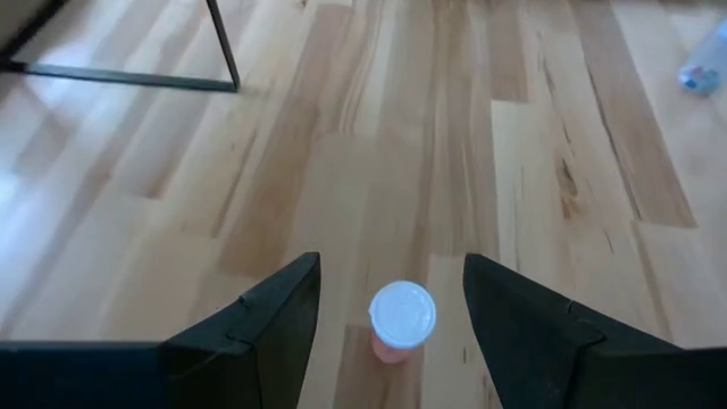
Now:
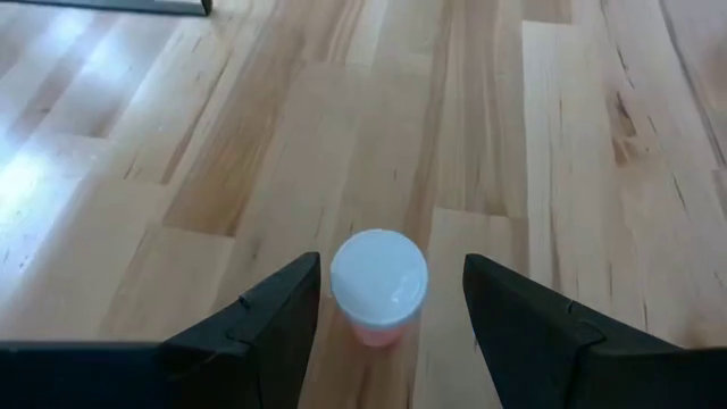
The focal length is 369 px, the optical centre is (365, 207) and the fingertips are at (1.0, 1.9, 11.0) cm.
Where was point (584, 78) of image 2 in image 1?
[539, 149]
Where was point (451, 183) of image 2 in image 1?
[442, 234]
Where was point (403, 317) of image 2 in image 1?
[417, 342]
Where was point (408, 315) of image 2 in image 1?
[420, 341]
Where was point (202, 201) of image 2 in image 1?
[247, 252]
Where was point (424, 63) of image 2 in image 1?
[416, 135]
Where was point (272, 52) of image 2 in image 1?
[293, 125]
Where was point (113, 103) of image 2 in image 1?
[163, 169]
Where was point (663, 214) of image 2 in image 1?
[598, 257]
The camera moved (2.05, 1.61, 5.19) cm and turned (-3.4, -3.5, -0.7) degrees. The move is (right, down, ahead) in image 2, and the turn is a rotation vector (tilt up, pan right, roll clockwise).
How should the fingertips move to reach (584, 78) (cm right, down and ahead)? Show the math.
In image 1: (539, 149)
Lens distortion: small
Without the rotation = (539, 149) rotated by (3.4, 3.5, 0.7) degrees = (570, 126)
Shift in y = 126 - 78 = 48 px
Pixels from centre = 126 - 207 = -81 px
Depth = (focal length * move down - pixels from centre * move ahead) / shift = (369 * 1.61 - (-81) * 5.19) / 48 = (594.09 - (-420.39)) / 48 = 1014.48 / 48 = 21.1 cm
Right of the camera = (x - centre x) * depth / focal length = (584 - 365) * 21.1 / 369 = 12.5 cm
Down from the camera = (y - centre y) * depth / focal length = (78 - 207) * 21.1 / 369 = -7.4 cm
From the fingertips = (right, down, depth) - fingertips = (12.5, -7.4, 21.1) - (1.0, 1.9, 11.0) = (11.5, -9.3, 10.1) cm
Between the fingers? no
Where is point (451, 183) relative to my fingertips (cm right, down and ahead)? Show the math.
In image 1: (442, 234)
Lens distortion: small
Without the rotation = (442, 234) rotated by (3.4, 3.5, 0.7) degrees = (465, 213)
Shift in y = 213 - 183 = 30 px
Pixels from centre = 213 - 207 = 6 px
Depth = (focal length * move down - pixels from centre * move ahead) / shift = (369 * 1.61 - 6 * 5.19) / 30 = (594.09 - 31.14) / 30 = 562.95 / 30 = 18.8 cm
Right of the camera = (x - centre x) * depth / focal length = (451 - 365) * 18.8 / 369 = 4.4 cm
Down from the camera = (y - centre y) * depth / focal length = (183 - 207) * 18.8 / 369 = -1.2 cm
From the fingertips = (right, down, depth) - fingertips = (4.4, -1.2, 18.8) - (1.0, 1.9, 11.0) = (3.4, -3.1, 7.8) cm
Between the fingers? no
